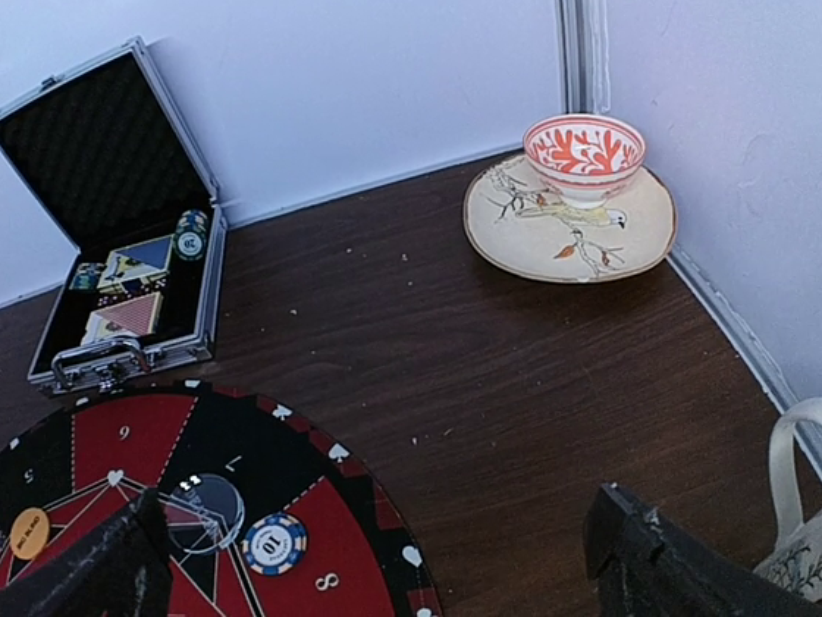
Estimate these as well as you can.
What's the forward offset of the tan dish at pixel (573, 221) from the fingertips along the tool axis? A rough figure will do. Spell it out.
Fourteen inches
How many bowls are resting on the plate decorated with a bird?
There is one bowl resting on the plate.
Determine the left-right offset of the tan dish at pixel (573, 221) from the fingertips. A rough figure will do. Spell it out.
Seven inches right
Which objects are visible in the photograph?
The photograph shows an open case containing cards and chips, a round red and black game mat, several loose discs, a patterned bowl on a plate, and part of a white object with a handle.
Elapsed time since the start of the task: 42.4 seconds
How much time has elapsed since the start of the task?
A total of 42.4 seconds has elapsed since the start of the task.
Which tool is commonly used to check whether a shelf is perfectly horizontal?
A spirit level
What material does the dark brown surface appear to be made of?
The dark brown surface appears to be made of wood or a wood-effect laminate.
